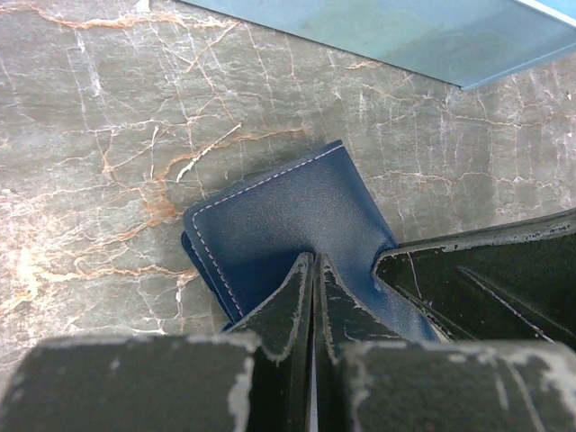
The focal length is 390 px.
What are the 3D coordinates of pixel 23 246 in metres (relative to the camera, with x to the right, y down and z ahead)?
(-0.088, 0.010, 0.137)

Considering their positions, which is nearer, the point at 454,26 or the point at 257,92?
the point at 454,26

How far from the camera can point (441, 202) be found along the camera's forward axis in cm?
19.1

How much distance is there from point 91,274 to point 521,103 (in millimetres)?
229

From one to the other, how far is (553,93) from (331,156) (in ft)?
0.525

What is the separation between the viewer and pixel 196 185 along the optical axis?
15.5 centimetres

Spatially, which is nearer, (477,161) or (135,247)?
(135,247)

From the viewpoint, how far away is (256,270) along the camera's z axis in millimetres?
146

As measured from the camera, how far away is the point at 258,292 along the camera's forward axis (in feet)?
0.482

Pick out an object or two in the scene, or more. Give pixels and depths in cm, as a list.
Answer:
- navy card holder (291, 217): 15.1 cm

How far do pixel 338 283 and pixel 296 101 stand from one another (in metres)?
0.089

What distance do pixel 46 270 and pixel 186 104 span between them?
0.077 metres

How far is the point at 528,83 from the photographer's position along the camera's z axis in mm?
212

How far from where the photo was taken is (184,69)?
154mm

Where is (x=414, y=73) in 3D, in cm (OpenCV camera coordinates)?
(6.3, -7.1, 18.8)

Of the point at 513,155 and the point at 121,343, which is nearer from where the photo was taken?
the point at 121,343

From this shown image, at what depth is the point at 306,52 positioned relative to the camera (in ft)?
0.559

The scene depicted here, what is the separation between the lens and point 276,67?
0.545ft
